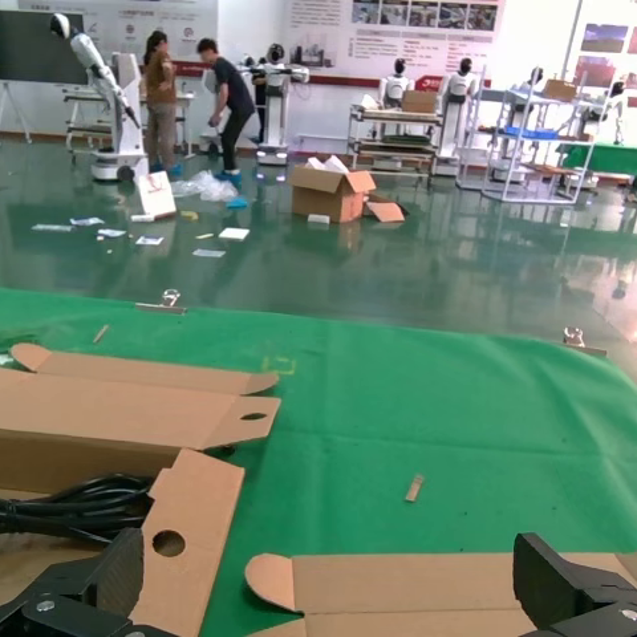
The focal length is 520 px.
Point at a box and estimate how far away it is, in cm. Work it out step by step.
Location: (328, 193)
Edge pixels: (292, 192), (362, 198)
Apparent size = √((362 − 292)² + (198 − 192)²) = 70 px
Actual size ≈ 56.8 cm
Distance from the camera = focal length × actual size / apparent size = 520 × 56.8 / 70 = 421.9 cm
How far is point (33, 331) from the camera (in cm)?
66.8
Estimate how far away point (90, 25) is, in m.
5.356
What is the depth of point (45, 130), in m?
5.792
